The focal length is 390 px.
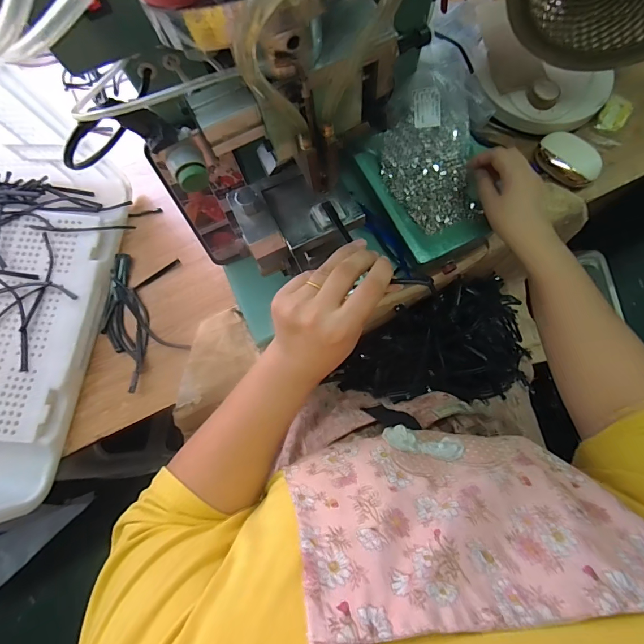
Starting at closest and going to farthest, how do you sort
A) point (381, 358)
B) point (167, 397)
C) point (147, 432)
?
point (167, 397) → point (381, 358) → point (147, 432)

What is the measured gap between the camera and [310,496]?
0.930ft

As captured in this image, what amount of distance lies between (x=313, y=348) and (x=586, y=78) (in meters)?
0.569

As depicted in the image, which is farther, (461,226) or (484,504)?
(461,226)

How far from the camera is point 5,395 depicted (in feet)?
1.561

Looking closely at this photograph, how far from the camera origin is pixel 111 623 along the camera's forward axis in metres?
0.245

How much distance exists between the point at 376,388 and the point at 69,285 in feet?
1.435

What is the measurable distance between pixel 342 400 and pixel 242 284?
221mm

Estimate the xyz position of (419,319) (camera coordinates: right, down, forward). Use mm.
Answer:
(138, -7, 542)

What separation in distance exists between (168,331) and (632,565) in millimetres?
494

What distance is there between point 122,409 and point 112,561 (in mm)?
224

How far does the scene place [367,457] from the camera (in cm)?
31.4

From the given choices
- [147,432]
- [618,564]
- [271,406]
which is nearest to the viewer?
[618,564]

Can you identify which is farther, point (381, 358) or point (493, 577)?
point (381, 358)

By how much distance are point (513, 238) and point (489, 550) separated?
0.949ft

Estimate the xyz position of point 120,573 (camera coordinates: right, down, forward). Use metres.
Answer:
(-0.146, 0.179, 0.303)

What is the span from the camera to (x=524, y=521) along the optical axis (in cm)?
25.9

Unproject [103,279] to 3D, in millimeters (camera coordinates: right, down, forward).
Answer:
(-290, -59, 518)

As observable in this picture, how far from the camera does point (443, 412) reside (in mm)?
471

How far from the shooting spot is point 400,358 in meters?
0.555

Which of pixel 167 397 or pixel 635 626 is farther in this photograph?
pixel 167 397

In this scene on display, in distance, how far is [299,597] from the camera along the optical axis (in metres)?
0.215

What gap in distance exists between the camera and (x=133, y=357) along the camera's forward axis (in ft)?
1.664
